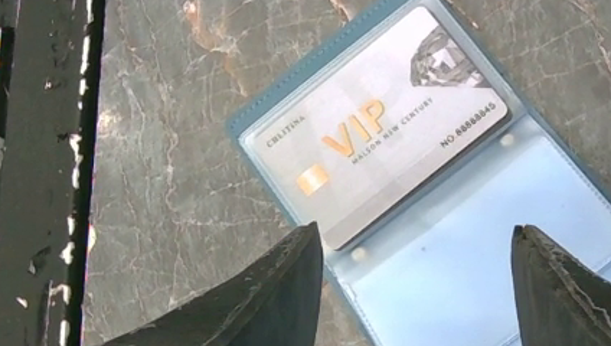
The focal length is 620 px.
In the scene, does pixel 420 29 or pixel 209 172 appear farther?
pixel 209 172

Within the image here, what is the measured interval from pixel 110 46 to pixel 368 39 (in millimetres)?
126

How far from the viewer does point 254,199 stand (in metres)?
0.265

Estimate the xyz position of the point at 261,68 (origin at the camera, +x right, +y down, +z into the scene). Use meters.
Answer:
(-0.017, -0.045, 0.274)

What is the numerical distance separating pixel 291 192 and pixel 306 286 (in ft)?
0.380

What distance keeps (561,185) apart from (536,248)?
0.103 m

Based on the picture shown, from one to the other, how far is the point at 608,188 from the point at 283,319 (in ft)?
0.521

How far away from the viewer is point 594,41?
22.5cm

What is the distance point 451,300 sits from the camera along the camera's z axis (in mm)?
219

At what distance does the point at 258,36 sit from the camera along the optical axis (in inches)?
10.89

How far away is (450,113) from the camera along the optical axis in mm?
228

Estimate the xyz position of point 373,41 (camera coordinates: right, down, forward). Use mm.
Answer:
(27, -51, 240)

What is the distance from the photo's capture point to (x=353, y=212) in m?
0.236

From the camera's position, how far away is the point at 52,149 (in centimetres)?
30.3

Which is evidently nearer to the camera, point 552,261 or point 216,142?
point 552,261

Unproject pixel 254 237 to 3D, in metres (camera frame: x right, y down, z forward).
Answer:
(-0.019, 0.026, 0.263)

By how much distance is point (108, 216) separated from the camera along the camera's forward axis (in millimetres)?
288

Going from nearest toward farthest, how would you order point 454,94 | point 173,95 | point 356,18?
point 454,94 < point 356,18 < point 173,95

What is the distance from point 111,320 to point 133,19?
133mm

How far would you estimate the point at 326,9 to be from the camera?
10.52 inches

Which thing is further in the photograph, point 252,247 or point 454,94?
point 252,247

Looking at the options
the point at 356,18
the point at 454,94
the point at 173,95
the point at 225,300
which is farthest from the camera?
the point at 173,95

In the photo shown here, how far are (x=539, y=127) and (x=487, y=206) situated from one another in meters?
0.035
